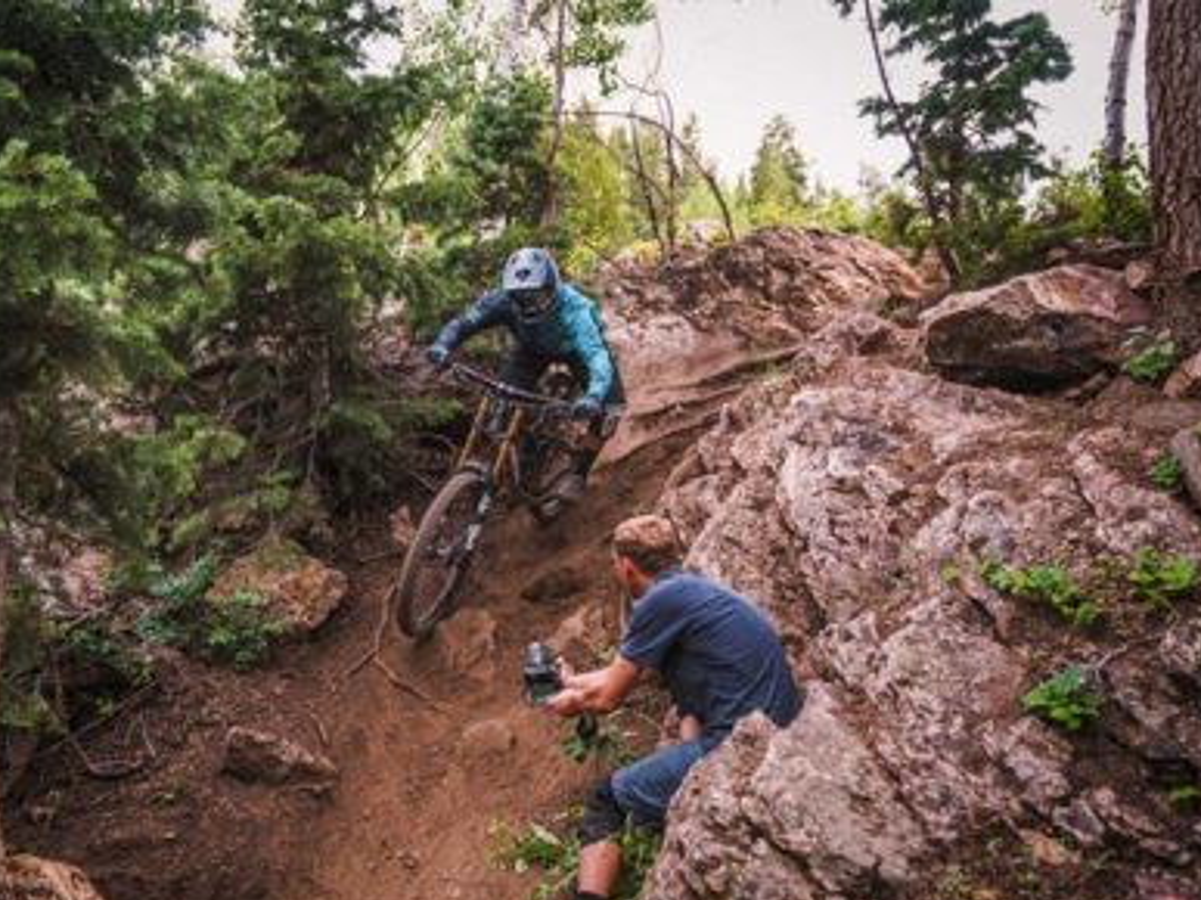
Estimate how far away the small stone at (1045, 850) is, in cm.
339.5
